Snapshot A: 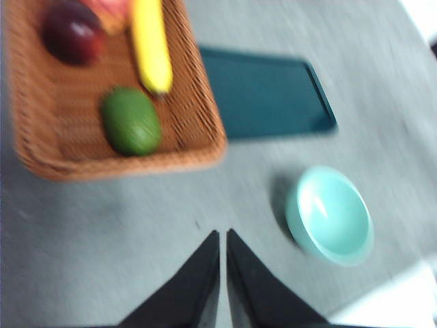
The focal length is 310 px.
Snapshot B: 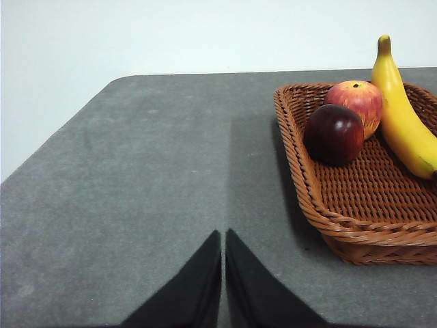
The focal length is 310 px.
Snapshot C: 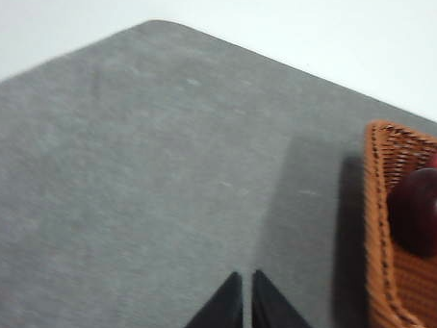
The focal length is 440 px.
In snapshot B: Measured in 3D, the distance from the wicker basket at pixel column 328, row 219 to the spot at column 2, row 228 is 0.30 m.
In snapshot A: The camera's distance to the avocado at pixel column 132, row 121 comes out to 0.30 m.
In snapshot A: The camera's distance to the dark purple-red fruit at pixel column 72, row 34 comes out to 0.32 m.
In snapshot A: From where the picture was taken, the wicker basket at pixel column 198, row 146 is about 0.36 m away.
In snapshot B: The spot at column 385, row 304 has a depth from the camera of 0.22 m.
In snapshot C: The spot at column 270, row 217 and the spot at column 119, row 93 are 0.21 m apart.
